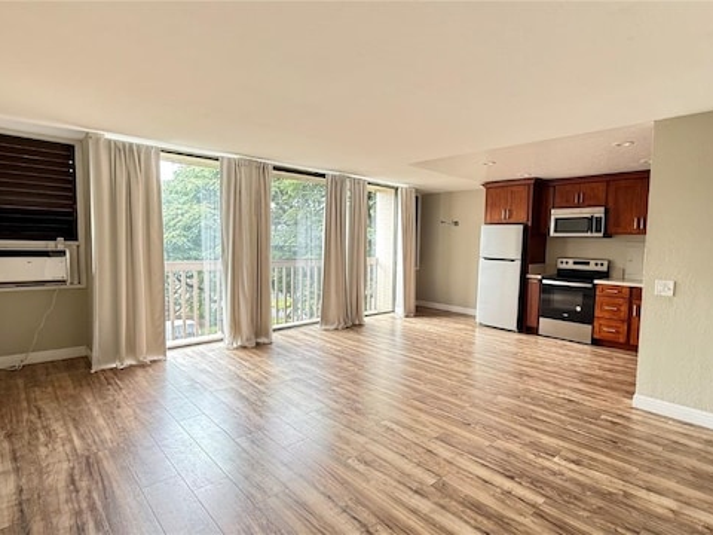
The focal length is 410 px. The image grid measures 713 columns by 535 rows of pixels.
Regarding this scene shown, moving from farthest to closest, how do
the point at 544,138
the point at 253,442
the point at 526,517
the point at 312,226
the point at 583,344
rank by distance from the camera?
the point at 312,226 > the point at 583,344 > the point at 544,138 > the point at 253,442 > the point at 526,517

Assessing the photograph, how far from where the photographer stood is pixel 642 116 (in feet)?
8.89

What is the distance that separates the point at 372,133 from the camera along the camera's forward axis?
353 centimetres

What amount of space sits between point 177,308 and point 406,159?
3195mm

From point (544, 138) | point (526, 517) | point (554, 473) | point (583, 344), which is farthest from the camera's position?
point (583, 344)

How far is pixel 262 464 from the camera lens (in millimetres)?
2414

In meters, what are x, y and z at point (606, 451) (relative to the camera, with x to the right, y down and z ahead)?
(1.58, 1.16, 2.39)

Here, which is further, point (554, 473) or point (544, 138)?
point (544, 138)

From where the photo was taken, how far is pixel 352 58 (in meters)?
2.12

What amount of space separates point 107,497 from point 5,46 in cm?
232

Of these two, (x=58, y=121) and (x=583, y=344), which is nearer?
(x=58, y=121)

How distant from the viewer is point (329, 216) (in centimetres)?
574

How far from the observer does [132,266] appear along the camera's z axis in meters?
4.28

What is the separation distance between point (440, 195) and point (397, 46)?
5800 millimetres

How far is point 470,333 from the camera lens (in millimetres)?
5623

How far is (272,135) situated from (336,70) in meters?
1.66

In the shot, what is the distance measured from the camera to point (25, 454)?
8.57 ft

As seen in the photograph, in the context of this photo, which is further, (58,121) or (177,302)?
(177,302)

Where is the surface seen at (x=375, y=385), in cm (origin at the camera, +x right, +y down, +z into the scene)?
(18, 105, 362)

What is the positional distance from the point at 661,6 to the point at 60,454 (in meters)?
3.79

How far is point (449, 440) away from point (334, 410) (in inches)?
36.1

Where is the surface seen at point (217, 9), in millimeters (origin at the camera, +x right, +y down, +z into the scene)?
(-564, -1071, 1760)

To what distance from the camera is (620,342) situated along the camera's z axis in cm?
469
